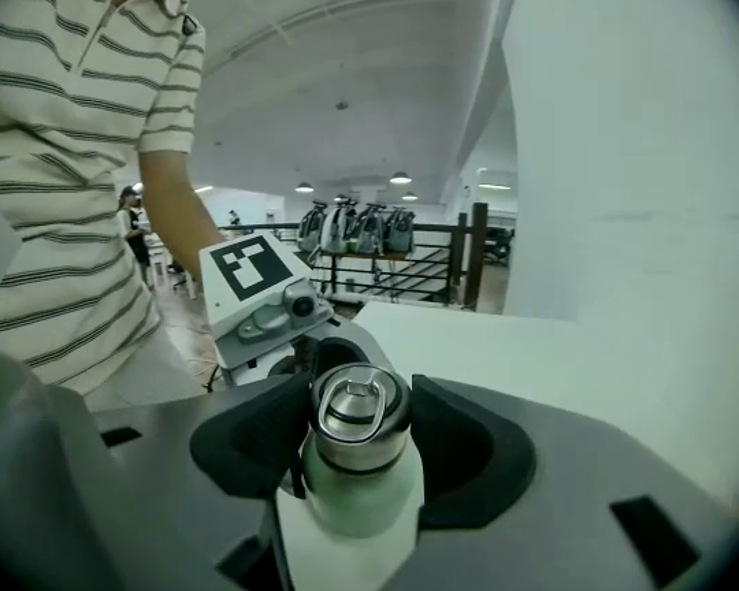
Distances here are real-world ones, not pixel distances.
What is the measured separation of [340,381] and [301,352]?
0.084 metres

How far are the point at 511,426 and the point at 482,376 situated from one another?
0.987 feet

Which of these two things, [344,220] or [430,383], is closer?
[430,383]

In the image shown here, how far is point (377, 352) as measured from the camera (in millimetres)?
165

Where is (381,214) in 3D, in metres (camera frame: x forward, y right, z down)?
(1.814, 0.113, -0.751)

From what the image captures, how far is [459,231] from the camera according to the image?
2195mm

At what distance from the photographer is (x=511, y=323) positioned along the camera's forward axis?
18.39 inches

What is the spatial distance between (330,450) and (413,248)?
6.893 feet

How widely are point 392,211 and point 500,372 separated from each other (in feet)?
6.443

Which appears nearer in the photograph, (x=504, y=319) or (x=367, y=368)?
(x=367, y=368)

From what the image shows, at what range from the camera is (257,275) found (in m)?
0.139

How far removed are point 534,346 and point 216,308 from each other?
514mm

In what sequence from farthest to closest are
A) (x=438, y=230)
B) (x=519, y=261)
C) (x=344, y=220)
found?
(x=438, y=230), (x=344, y=220), (x=519, y=261)

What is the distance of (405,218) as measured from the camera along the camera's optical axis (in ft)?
6.477

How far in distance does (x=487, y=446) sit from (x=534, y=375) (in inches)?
13.82

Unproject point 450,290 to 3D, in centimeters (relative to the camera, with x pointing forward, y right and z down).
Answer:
(265.8, 108.1, -5.3)

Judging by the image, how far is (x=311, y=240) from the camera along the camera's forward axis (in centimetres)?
179.2

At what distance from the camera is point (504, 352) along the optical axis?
36.0 cm

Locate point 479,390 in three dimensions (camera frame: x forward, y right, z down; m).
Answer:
(0.076, 0.044, 0.039)

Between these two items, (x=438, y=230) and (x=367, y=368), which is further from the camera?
(x=438, y=230)

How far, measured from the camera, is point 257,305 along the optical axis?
0.138 m

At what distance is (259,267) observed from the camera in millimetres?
142

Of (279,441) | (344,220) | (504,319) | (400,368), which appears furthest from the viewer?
(344,220)
